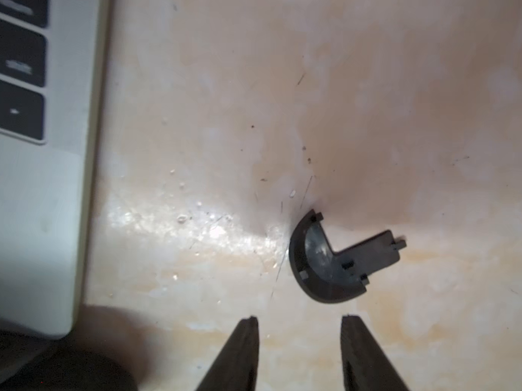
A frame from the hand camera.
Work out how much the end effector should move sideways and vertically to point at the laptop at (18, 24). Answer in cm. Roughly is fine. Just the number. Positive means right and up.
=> -9, 10
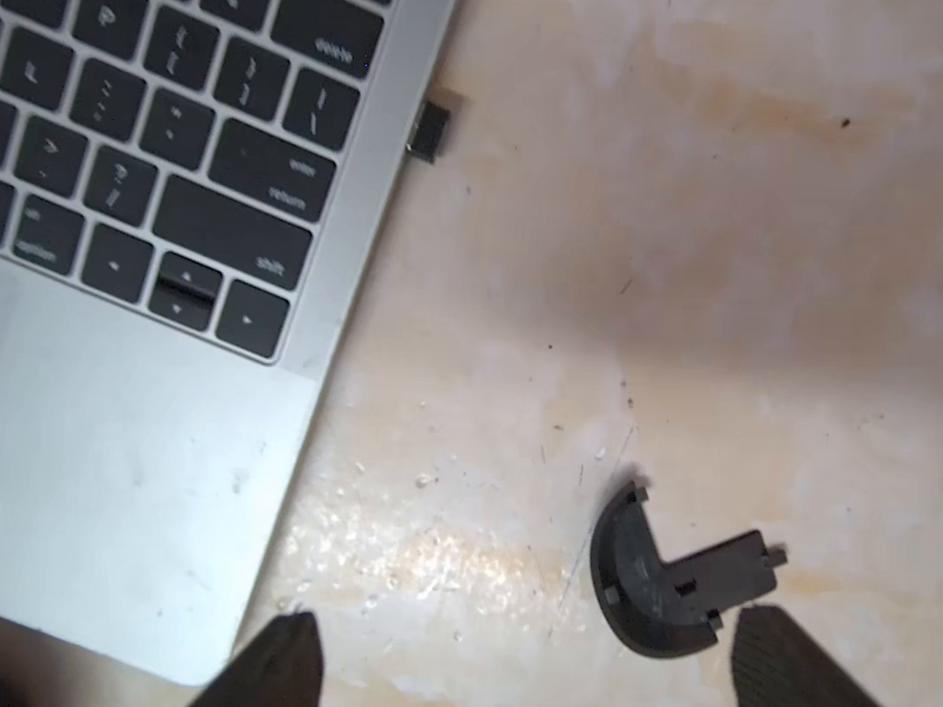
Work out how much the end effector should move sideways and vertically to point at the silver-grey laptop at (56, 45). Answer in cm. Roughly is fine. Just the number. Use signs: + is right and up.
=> -12, 8
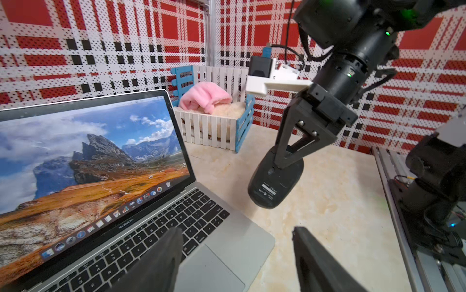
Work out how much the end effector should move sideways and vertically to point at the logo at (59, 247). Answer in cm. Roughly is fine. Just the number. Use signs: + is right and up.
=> -24, -13
